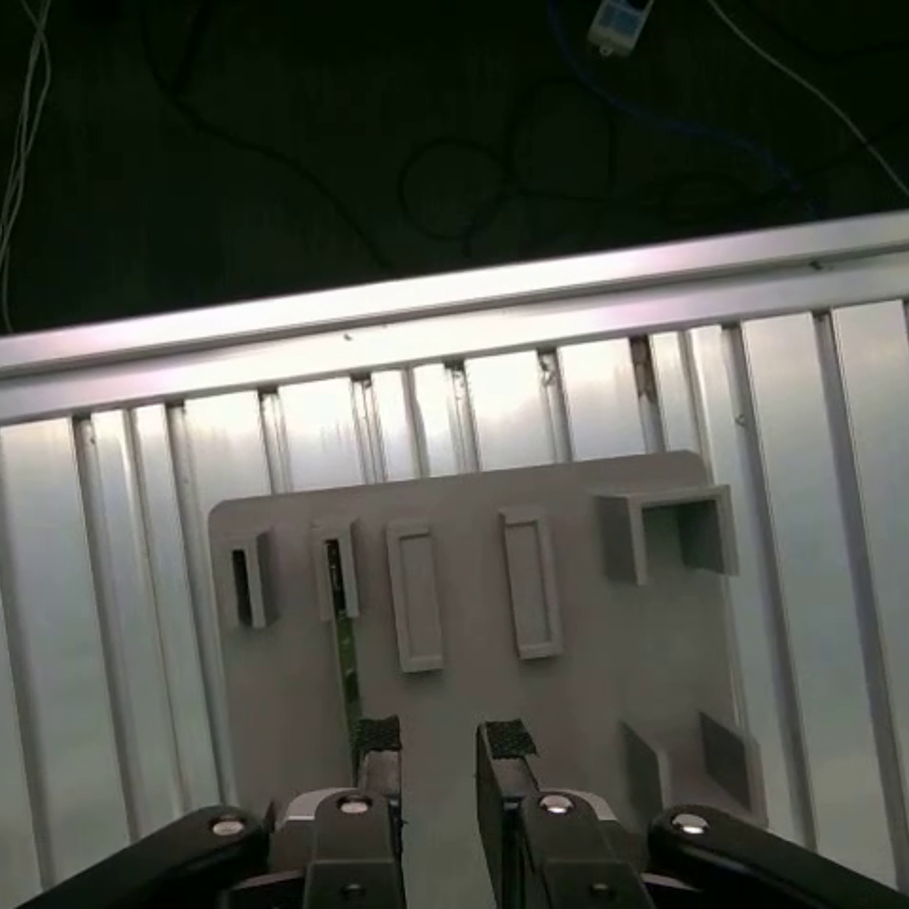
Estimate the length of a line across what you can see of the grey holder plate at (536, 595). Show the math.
Real span ≈ 20.6 cm
Edge pixels: (229, 716), (730, 662)
Apparent span = √((730 - 229)² + (716 - 662)²) = 504 px
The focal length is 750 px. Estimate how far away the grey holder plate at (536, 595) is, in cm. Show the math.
Distance from the camera = focal length × real span / apparent span = 750 × 20.6 / 504 = 30.7 cm
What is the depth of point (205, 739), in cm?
31.1
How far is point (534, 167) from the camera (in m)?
1.14
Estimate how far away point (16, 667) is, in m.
0.31
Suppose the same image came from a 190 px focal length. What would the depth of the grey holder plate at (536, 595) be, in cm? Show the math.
Distance from the camera = focal length × real span / apparent span = 190 × 20.6 / 504 = 7.8 cm
